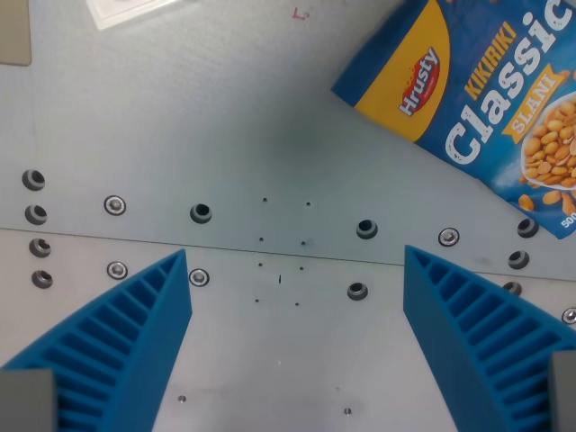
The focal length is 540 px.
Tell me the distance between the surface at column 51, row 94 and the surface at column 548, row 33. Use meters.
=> 0.352 meters
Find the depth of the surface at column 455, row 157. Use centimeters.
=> 40.4 centimeters
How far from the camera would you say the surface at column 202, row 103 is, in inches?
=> 16.3 inches
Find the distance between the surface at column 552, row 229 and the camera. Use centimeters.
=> 43.7 centimeters
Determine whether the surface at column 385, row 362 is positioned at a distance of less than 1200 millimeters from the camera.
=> Yes
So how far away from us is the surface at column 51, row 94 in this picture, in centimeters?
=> 41.2 centimeters
